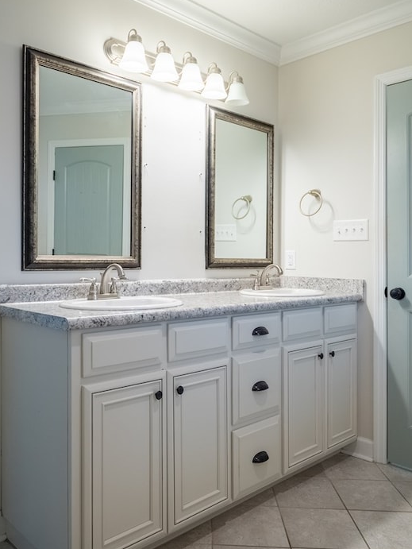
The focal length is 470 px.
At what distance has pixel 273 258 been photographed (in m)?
2.90

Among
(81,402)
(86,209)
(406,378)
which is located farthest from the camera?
(406,378)

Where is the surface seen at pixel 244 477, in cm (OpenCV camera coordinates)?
(16, 83, 194)

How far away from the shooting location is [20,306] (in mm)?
1709

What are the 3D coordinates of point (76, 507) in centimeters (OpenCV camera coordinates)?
(-39, 69, 142)

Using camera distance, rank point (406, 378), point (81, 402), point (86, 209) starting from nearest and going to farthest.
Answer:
point (81, 402)
point (86, 209)
point (406, 378)

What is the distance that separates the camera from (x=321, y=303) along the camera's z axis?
2.28 m

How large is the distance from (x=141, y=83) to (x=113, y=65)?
0.54 feet

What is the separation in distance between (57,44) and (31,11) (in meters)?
0.15

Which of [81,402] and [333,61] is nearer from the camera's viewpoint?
[81,402]

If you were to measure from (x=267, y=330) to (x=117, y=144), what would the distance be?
1076 mm

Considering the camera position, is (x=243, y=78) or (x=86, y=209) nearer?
(x=86, y=209)

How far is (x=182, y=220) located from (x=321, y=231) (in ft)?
2.80

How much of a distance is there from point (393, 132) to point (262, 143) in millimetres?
756

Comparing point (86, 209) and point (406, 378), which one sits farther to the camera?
point (406, 378)

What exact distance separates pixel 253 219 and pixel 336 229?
480mm

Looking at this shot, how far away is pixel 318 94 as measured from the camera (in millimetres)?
2741

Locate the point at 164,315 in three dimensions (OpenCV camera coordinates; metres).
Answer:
(-0.14, 0.14, 1.62)

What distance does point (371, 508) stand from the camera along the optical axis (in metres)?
2.03

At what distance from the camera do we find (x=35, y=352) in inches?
61.8

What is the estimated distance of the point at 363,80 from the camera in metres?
2.54

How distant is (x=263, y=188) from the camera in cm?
284

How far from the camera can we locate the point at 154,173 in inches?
90.2
